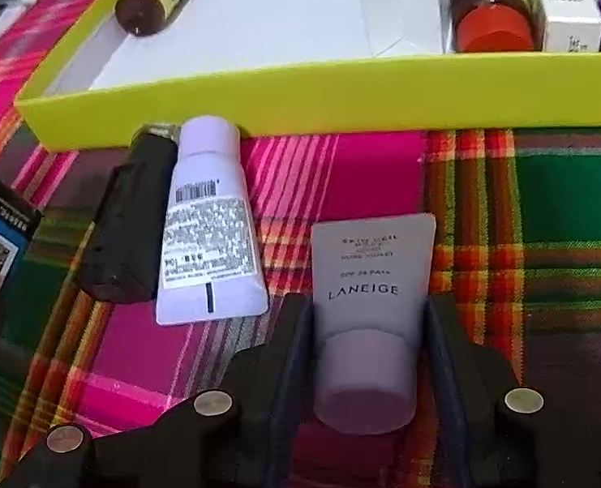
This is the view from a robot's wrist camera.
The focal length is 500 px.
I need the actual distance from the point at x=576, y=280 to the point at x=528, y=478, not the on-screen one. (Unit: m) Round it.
Somewhere around 0.08 m.
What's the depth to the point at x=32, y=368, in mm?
Looks like 160 mm.
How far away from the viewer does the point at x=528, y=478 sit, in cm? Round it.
Close to 7 cm.
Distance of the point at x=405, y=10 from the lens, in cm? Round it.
Somewhere near 17 cm.
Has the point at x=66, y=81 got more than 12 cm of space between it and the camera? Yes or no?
yes
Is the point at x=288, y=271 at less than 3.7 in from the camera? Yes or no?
no
